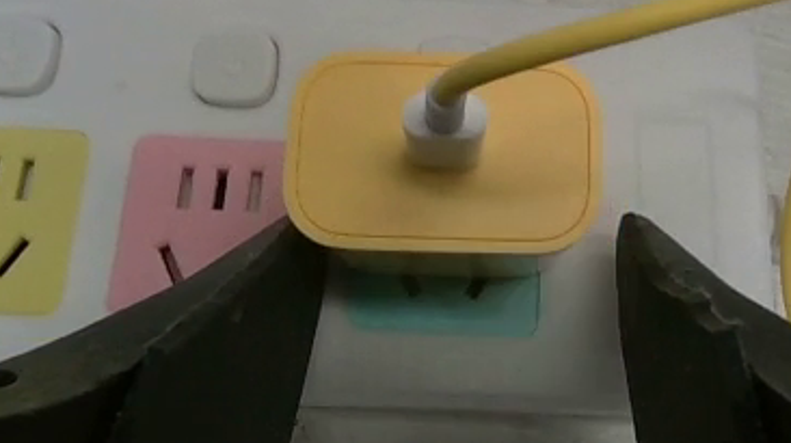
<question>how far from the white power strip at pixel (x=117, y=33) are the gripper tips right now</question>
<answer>8 cm away.</answer>
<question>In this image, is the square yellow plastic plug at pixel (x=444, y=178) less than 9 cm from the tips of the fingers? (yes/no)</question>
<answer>Yes.</answer>
